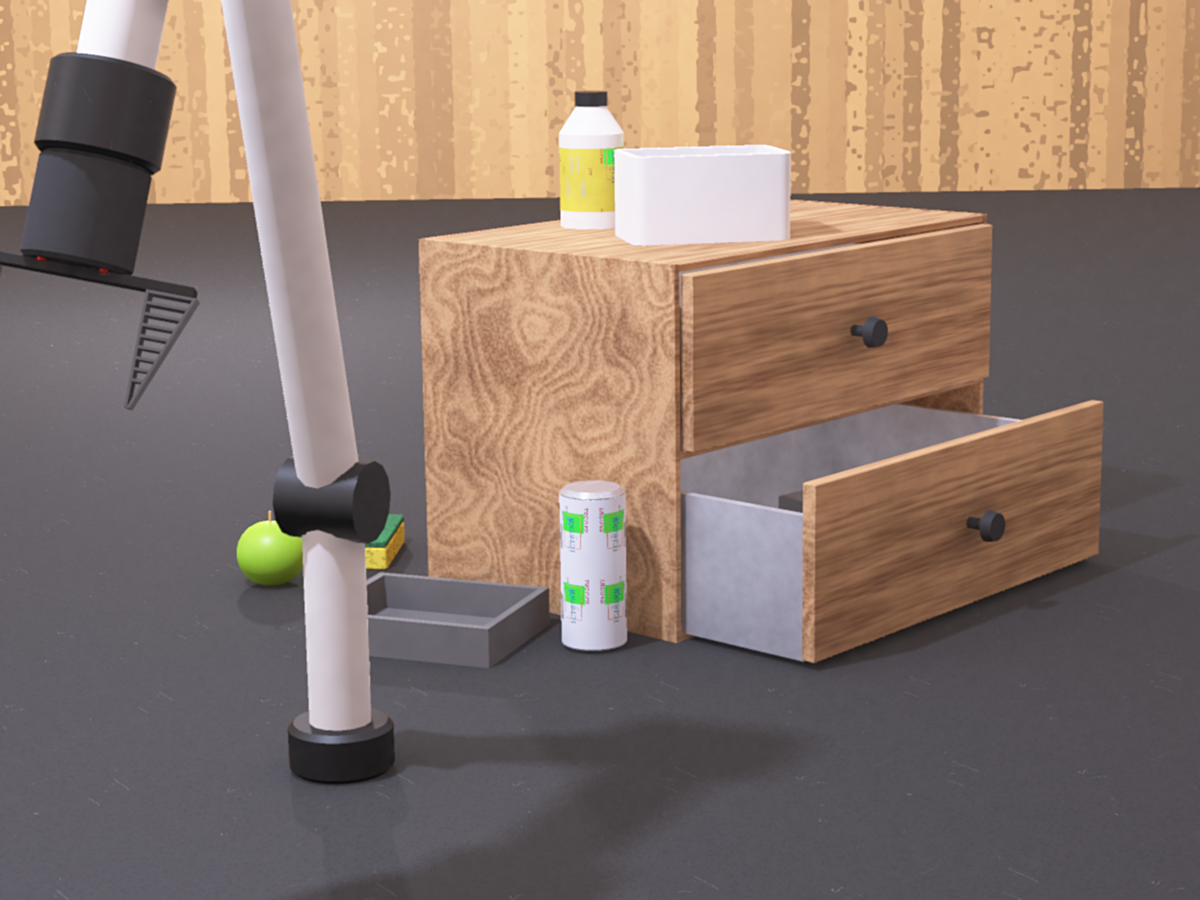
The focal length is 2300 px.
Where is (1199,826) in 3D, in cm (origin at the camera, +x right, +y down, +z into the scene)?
(38.6, 24.2, 147.8)

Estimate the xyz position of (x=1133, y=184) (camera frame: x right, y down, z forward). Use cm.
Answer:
(127.7, -63.6, 550.3)

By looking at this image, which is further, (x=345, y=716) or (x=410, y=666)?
(x=410, y=666)

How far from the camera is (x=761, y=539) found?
1.825 m

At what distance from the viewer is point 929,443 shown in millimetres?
2218

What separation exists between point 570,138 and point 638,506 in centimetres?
37.6

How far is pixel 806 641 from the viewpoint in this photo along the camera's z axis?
1809 mm

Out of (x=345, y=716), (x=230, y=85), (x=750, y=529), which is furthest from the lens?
(x=230, y=85)

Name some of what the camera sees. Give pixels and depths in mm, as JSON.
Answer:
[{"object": "can", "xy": [593, 566], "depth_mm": 1844}, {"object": "bottle", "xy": [589, 163], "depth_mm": 2068}]

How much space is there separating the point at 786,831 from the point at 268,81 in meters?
0.578

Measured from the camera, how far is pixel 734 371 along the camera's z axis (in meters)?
1.882

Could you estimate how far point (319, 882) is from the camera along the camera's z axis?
1407 millimetres

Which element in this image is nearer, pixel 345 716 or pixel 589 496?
pixel 345 716

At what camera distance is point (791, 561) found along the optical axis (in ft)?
5.932

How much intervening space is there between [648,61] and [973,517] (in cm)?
360.4

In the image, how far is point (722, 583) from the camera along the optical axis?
1860mm

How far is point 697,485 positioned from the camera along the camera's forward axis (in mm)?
2144

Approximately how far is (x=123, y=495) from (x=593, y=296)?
76.8cm
